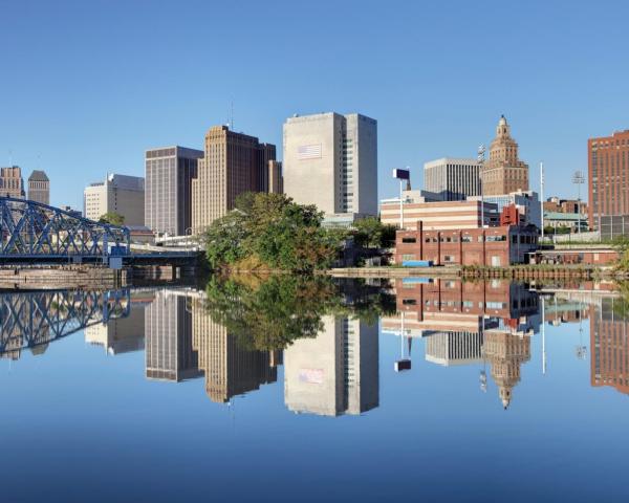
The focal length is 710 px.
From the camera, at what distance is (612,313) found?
46750mm

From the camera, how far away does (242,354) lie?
30125mm

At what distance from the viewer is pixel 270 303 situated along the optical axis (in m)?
57.5

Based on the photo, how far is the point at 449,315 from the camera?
48.4 m

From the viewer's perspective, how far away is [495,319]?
149 ft

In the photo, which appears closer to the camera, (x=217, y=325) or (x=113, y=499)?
(x=113, y=499)

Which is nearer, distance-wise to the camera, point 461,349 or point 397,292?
point 461,349

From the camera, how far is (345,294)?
68.7 meters

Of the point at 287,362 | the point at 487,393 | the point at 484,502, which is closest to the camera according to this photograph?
the point at 484,502

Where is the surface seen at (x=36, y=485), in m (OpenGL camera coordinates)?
(-5.46, -4.59, -14.02)

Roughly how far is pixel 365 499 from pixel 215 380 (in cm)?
1267

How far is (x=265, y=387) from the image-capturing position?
2361 centimetres

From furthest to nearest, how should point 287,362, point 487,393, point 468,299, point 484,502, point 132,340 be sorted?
point 468,299 > point 132,340 > point 287,362 > point 487,393 > point 484,502

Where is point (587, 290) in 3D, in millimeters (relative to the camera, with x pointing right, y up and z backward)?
(28030, -4035, -73375)

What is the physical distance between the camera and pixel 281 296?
66750mm

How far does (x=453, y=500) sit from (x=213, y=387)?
12.3 metres

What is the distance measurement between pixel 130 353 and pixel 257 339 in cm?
609

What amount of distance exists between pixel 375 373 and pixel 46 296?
60.1 metres

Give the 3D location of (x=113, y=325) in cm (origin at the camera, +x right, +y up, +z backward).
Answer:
(-1298, -478, -4622)

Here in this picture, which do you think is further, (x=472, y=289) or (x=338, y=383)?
(x=472, y=289)

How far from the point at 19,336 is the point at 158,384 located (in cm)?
1818

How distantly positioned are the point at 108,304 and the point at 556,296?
41531 millimetres

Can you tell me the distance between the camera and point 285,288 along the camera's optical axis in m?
79.4
